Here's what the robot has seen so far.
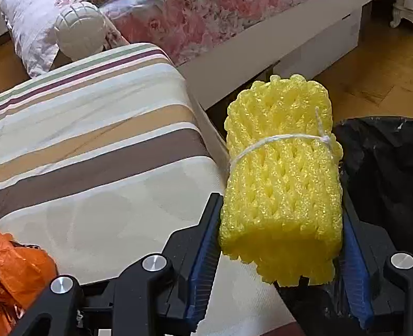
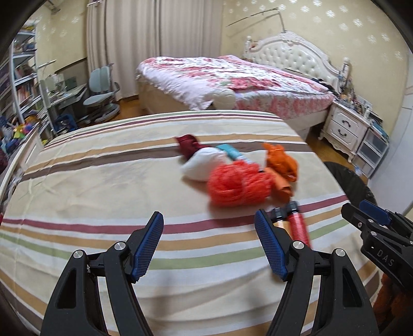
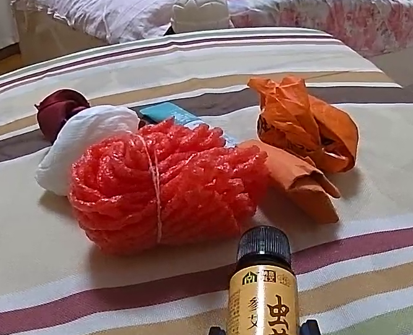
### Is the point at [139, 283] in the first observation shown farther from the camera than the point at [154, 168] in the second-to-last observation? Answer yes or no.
no

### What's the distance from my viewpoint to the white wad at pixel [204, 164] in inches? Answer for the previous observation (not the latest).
7.7 in

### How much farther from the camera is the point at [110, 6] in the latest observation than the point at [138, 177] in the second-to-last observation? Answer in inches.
17.9 in

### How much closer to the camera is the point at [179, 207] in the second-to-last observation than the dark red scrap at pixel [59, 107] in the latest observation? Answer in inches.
1.4 in

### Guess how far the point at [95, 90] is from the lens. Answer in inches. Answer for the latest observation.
12.0 in

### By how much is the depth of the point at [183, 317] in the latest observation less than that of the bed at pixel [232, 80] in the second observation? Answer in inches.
21.7 in

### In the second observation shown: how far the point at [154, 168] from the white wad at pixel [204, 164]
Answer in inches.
3.5 in

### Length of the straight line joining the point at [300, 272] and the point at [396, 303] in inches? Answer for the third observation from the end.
1.7 in

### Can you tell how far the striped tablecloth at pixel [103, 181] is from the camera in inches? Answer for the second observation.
8.3 in

